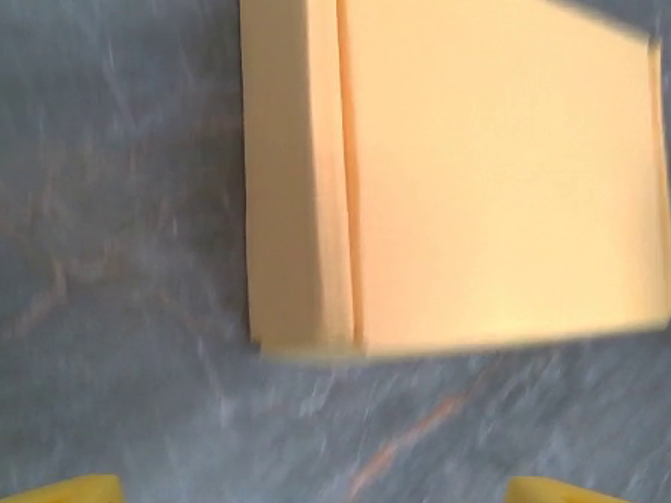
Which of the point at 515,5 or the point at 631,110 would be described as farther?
the point at 631,110

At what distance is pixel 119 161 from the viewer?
5.59 inches

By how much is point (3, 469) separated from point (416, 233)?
0.105m

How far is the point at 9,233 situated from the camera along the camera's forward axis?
0.412 ft

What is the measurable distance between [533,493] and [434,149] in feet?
0.282

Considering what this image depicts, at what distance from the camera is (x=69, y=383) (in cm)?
12.9

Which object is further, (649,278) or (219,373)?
(649,278)

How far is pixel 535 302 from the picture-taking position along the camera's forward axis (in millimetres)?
163

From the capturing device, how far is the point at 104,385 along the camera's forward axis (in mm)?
134

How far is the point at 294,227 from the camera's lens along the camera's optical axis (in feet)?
0.446

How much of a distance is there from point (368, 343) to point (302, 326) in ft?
0.052

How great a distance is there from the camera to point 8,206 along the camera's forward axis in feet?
0.413

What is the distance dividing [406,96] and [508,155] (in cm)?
3.8

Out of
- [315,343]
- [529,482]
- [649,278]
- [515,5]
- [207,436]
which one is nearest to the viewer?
[529,482]

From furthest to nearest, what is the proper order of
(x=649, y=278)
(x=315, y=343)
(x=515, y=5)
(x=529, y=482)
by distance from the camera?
(x=649, y=278) > (x=515, y=5) > (x=315, y=343) > (x=529, y=482)

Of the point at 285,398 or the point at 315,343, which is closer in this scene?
the point at 315,343

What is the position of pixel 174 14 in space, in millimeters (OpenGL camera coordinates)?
(-42, 62, -155)

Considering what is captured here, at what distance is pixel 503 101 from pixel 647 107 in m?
0.083

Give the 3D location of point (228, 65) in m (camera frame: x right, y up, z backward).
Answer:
(-0.029, 0.051, -0.163)

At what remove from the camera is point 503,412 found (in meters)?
0.218

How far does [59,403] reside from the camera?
5.02 inches

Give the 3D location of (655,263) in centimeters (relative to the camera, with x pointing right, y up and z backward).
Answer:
(10.9, -0.4, -20.7)
